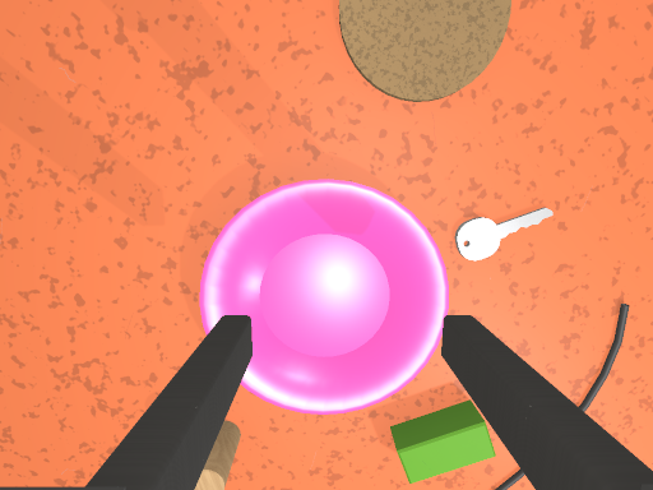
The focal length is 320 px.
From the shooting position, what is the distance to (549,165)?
0.185 m

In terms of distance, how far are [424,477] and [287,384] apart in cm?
10.7

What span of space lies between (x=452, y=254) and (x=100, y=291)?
22.0 centimetres

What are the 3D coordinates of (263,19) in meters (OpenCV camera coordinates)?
(-0.033, -0.119, 0.167)

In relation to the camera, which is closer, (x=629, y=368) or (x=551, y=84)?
(x=551, y=84)

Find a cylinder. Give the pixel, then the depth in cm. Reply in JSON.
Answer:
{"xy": [220, 458], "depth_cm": 18.9}

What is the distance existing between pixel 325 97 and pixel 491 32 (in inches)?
3.66

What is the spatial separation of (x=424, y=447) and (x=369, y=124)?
0.199 m

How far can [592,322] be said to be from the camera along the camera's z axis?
8.13 inches

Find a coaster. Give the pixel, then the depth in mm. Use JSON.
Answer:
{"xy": [422, 42], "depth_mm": 167}

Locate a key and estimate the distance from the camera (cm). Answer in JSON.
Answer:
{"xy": [490, 232], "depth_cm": 19.0}

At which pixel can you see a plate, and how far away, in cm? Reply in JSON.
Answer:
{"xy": [328, 294], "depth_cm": 19.5}

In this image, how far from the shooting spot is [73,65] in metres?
0.170

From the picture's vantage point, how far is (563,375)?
0.214 m

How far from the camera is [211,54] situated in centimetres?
17.0

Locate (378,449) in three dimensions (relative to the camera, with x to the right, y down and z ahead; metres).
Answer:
(0.037, 0.145, 0.224)

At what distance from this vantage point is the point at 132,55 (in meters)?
0.170

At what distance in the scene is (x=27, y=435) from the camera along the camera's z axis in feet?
0.711

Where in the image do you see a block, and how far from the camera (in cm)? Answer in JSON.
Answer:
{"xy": [441, 442], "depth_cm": 19.7}

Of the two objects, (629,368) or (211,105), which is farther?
(629,368)

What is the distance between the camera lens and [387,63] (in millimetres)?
169
